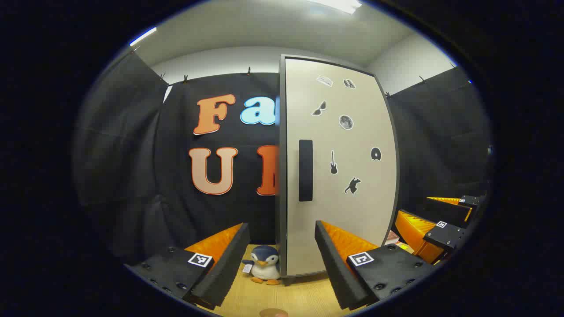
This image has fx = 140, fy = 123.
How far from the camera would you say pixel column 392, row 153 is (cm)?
32.5 centimetres
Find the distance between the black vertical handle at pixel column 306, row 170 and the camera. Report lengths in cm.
27.9 centimetres
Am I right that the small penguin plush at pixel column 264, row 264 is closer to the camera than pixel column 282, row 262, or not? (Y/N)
N
